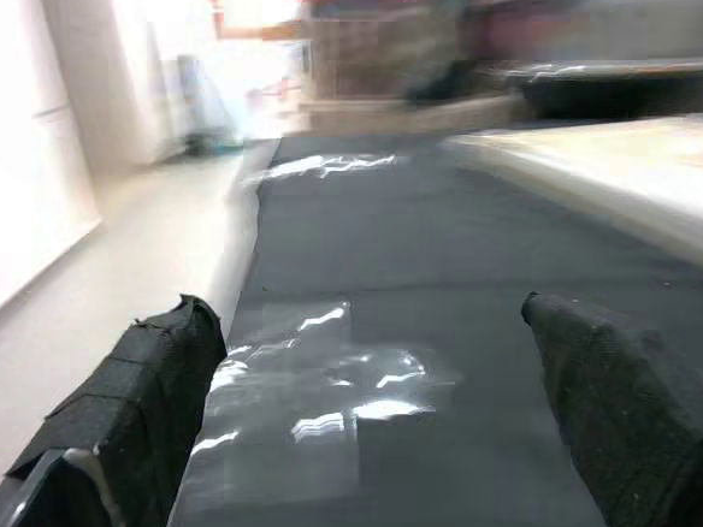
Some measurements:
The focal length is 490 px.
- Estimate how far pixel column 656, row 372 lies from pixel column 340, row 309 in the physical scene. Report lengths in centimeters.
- 26 cm
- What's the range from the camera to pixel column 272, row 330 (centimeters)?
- 30 cm
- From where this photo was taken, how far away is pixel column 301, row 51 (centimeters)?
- 117 cm
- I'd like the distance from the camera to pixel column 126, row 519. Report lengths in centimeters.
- 7 cm
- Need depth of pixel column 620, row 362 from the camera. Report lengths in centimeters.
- 7 cm
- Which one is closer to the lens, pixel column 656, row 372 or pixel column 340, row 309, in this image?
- pixel column 656, row 372
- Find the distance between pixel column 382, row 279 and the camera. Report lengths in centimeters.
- 36 cm
